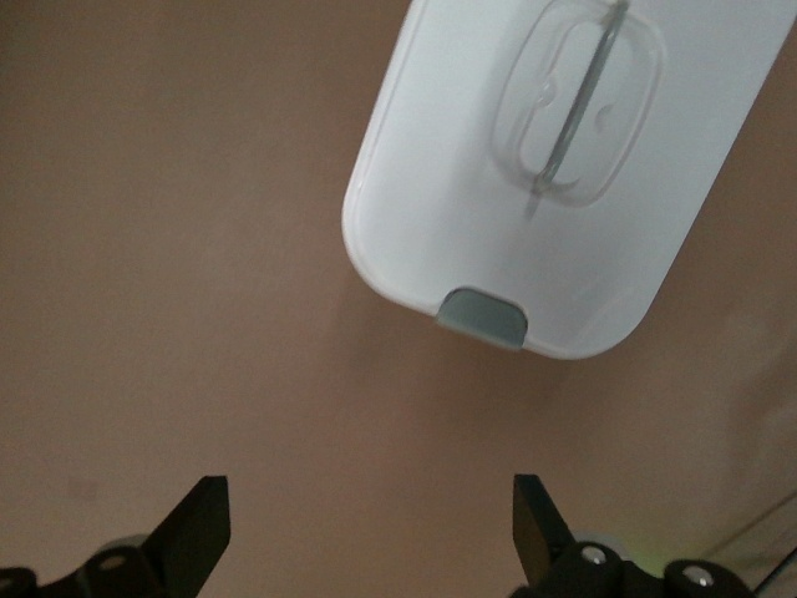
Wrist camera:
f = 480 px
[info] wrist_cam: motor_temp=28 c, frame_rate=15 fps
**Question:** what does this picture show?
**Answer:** a white container with rounded corners and a grey tab sits on a plain brown surface, with two black gripper fingers at the bottom of the view.

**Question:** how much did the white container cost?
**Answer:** can't tell from the photo

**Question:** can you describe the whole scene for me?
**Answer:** a white, round-cornered container with a thin raised bar on top and a grey tab on its edge lies on a brownish surface, partly cut off by the top of the frame. two black gripper fingers reach in from the bottom corners, with nothing held between them. the rest of the surface is mostly bare and the lighting is fairly dim.

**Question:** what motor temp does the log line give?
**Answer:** the log gives a motor temp of 28 c.

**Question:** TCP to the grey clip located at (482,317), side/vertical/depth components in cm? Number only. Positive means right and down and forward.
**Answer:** +6.7, -3.7, +18.3

